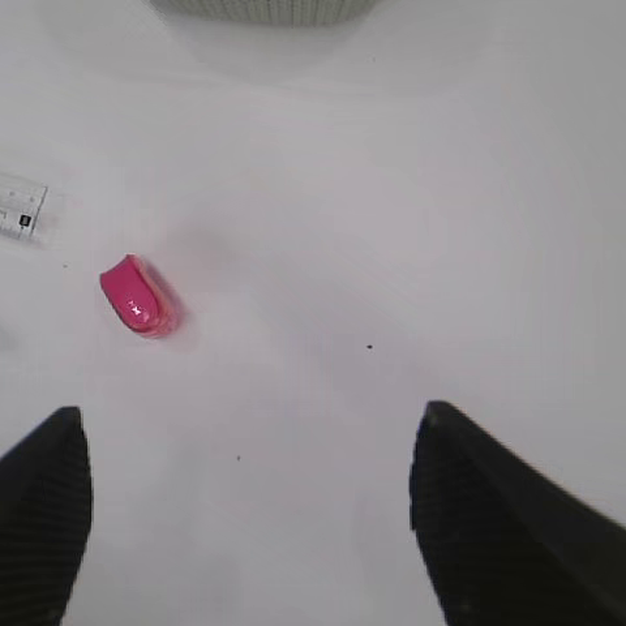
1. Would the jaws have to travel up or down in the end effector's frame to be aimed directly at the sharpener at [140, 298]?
down
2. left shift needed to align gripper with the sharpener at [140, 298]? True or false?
true
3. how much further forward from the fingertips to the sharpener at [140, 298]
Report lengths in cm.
approximately 15.1 cm
